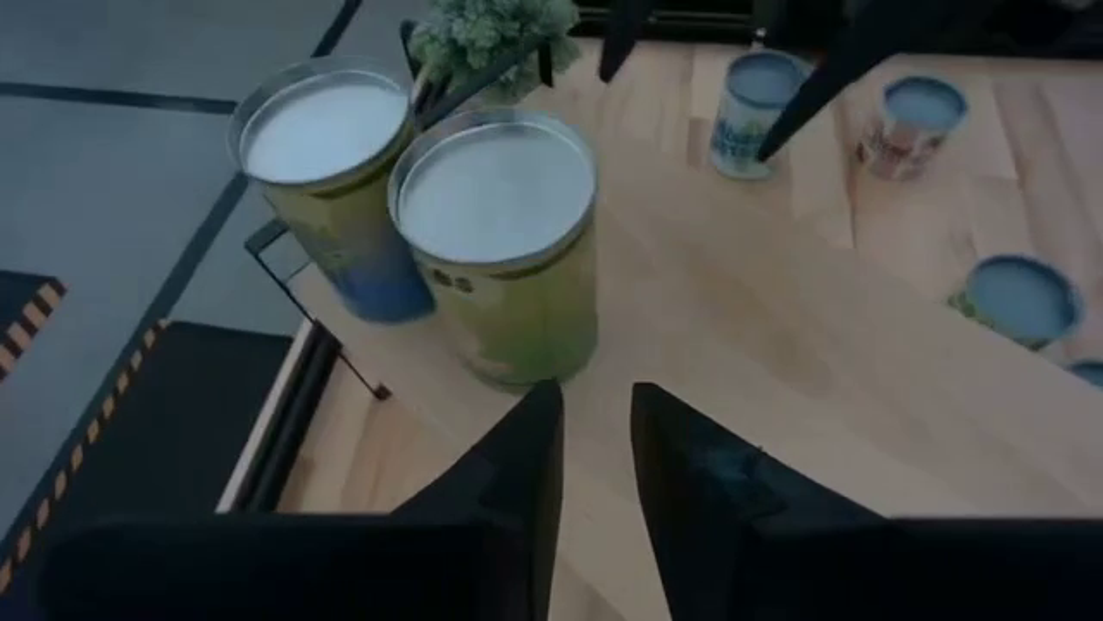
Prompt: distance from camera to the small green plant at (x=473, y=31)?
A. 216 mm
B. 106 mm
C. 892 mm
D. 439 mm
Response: D.

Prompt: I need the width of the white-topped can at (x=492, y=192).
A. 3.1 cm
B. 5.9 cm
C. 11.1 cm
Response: B.

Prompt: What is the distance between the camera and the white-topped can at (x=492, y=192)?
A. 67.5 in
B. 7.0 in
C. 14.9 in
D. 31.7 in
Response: B.

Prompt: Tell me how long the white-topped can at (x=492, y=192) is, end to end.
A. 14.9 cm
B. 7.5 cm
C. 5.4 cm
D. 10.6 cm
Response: D.

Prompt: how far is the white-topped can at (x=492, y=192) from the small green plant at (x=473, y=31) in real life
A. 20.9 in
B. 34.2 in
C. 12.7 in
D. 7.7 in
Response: C.

